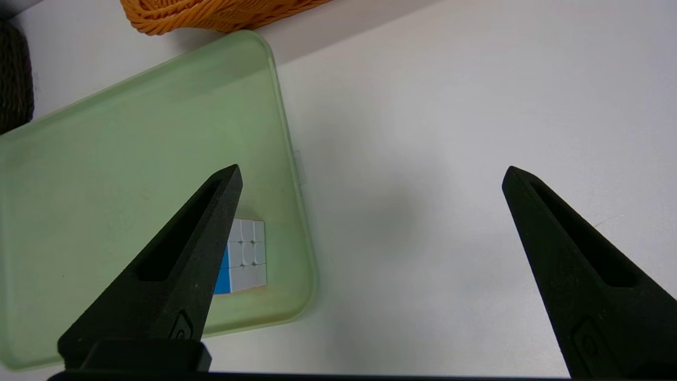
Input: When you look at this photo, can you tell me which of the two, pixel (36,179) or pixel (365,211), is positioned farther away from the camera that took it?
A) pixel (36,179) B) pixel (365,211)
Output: A
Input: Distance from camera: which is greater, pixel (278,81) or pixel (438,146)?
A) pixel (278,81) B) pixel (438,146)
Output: A
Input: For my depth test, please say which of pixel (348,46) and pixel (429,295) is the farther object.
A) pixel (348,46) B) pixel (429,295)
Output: A
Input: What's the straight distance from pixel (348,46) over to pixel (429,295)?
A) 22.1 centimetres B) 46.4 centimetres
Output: A
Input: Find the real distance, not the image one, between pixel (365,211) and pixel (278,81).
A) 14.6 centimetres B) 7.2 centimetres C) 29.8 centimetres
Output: A
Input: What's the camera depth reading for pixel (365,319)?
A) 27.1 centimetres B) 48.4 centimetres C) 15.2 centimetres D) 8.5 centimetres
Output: A
